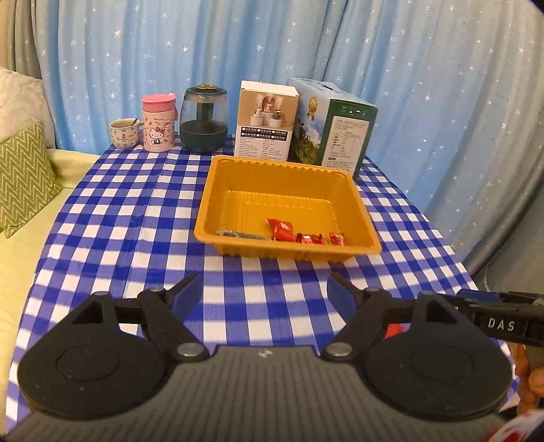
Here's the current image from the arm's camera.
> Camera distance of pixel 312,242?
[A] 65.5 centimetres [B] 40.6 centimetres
B
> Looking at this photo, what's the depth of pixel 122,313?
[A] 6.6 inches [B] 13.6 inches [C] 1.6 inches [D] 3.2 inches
D
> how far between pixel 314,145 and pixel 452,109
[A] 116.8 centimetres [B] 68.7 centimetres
B
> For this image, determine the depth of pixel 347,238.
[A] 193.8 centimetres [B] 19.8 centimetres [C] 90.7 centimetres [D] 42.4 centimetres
D
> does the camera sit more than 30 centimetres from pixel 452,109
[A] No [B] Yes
B
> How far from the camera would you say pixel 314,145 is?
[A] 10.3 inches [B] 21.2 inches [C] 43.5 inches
B
